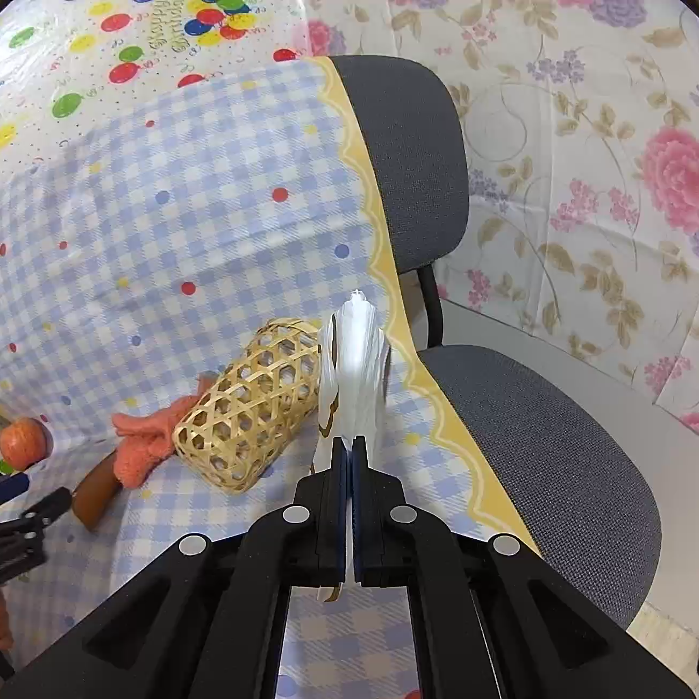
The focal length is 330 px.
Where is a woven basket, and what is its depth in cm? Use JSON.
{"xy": [242, 423], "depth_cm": 22.5}
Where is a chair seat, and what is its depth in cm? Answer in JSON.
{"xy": [583, 501], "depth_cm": 17.6}
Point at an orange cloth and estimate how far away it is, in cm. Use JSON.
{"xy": [147, 437], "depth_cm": 24.1}
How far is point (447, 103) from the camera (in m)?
0.27
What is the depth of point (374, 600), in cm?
16.0
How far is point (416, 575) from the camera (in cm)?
6.0
